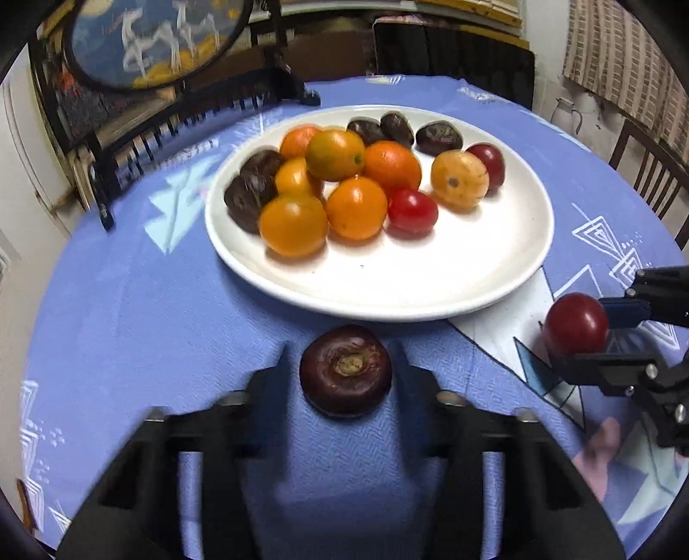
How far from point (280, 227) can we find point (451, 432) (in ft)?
0.396

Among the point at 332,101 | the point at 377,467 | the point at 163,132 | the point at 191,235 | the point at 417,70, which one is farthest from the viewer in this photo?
the point at 417,70

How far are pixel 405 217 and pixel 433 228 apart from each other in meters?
0.030

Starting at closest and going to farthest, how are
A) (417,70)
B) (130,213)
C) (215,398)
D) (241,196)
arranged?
1. (215,398)
2. (241,196)
3. (130,213)
4. (417,70)

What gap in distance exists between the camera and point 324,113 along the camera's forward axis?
0.242 m

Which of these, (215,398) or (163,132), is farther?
(163,132)

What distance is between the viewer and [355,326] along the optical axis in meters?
0.119

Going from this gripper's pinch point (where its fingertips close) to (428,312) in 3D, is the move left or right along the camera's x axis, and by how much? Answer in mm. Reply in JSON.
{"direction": "right", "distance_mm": 35}

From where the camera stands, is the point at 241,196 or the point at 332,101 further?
the point at 332,101

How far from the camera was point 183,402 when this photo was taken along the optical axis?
115mm

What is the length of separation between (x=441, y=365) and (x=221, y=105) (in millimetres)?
461

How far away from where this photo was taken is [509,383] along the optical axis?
0.108 m

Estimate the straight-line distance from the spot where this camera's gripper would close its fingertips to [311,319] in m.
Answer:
0.024

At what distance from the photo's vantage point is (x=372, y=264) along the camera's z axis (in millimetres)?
152

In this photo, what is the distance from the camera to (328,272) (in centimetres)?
14.9

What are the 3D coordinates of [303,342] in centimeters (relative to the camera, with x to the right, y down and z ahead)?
(-1.9, 3.1, 13.4)

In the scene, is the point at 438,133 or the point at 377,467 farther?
the point at 438,133

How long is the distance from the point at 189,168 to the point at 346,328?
1.015 ft

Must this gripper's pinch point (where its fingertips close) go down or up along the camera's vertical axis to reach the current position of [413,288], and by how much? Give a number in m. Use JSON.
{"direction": "up", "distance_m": 0.032}

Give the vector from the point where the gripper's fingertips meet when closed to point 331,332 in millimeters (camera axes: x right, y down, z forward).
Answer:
(-4, -13, -14)

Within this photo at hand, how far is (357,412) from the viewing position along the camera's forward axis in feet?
0.327

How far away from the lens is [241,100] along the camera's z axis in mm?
347

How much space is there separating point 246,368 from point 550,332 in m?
0.156

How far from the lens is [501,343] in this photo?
0.122 m

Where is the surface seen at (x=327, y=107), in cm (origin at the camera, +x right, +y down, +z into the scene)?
(-2.2, -28.9, 36.7)

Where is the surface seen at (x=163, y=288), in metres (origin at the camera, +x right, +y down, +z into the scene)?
(-0.132, 0.004, 0.166)

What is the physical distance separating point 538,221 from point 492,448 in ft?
0.480
